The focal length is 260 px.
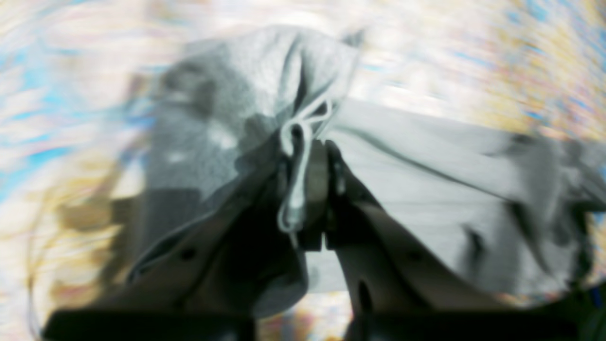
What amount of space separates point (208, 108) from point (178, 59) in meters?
0.045

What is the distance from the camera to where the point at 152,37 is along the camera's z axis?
0.171 m

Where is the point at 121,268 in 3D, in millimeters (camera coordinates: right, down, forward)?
(-121, 62, 166)

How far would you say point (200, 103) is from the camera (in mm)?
165

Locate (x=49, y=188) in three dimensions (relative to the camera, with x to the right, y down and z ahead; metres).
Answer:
(-0.156, 0.009, 0.153)

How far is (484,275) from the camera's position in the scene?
24.7 centimetres

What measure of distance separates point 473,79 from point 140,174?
1.073ft

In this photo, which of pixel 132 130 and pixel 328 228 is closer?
pixel 328 228

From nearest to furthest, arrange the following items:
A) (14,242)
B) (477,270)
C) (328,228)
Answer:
1. (328,228)
2. (14,242)
3. (477,270)

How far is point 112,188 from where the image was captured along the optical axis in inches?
6.45

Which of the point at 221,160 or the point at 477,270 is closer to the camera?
the point at 221,160

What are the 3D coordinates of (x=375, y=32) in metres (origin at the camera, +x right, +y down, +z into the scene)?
(0.061, -0.128, 0.232)

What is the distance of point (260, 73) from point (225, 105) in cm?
3.1

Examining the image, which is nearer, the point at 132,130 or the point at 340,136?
the point at 132,130

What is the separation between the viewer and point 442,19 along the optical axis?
0.261m

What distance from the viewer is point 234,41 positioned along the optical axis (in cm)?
17.4

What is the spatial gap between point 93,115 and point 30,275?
0.339 ft

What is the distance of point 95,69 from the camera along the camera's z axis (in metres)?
0.160

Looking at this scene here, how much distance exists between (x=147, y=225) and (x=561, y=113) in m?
0.500

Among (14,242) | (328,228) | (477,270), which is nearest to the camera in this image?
(328,228)

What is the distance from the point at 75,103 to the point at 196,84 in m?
0.074

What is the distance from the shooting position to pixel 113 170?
0.538 feet

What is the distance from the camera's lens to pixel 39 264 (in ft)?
0.497
